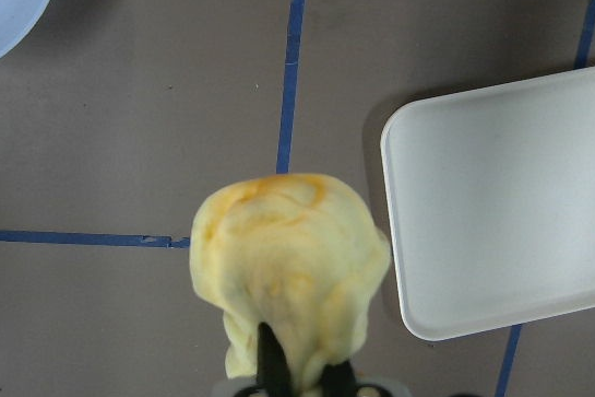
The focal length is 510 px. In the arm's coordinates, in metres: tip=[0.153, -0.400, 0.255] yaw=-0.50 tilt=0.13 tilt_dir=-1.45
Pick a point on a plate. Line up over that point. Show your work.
Plate: at (497, 168)
Going straight down, the gripper lands at: (298, 354)
Offset right in the image ~ 0.207 m
Offset up in the image ~ -0.003 m
Image right, in the arm's axes = (cos(yaw), sin(yaw)) = (cos(-0.50), sin(-0.50)) = (0.878, -0.479)
Image up, in the arm's axes = (-sin(yaw), cos(yaw)) = (0.479, 0.878)
Move = offset right * image right + offset up * image up = 0.207 * (0.878, -0.479) + (-0.003) * (0.479, 0.878) = (0.180, -0.102) m
Target = tip + move = (0.153, -0.400) + (0.180, -0.102) = (0.333, -0.502) m
Length of the move = sqrt(0.180**2 + (-0.102)**2) = 0.207 m
Lined up already (within 0.02 m)? 0.207 >= 0.02, so no
